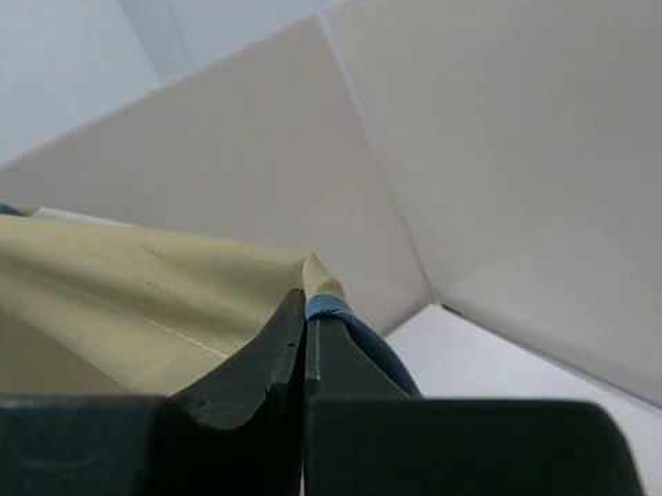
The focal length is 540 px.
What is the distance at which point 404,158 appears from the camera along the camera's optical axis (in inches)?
31.40

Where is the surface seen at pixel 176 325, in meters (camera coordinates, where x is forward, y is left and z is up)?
(0.202, 0.057, -0.028)

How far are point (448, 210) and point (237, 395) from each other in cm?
72.7

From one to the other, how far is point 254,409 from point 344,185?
0.797 m

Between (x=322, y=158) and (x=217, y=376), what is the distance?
758mm

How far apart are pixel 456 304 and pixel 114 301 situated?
2.543 feet

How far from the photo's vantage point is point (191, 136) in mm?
737

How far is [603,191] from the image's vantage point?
1.713ft

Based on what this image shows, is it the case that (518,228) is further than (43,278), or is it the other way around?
(518,228)

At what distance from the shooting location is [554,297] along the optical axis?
686mm

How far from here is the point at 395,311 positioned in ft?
3.172

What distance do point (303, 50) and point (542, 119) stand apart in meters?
0.378

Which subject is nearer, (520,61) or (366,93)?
(520,61)

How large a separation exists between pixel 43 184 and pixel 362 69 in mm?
442

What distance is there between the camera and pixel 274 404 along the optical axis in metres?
0.079

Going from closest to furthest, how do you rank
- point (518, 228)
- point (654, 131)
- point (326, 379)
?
point (326, 379), point (654, 131), point (518, 228)

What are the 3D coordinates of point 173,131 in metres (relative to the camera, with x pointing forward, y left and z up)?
(0.725, 0.210, 0.154)

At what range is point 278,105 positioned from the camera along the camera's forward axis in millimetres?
779

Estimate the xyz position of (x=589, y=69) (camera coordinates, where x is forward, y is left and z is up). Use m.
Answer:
(0.459, -0.219, 0.151)

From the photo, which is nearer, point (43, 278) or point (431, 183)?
point (43, 278)

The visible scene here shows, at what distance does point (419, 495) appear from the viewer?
0.105 ft

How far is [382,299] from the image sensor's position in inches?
37.23

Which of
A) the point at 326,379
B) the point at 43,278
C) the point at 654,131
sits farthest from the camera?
the point at 654,131
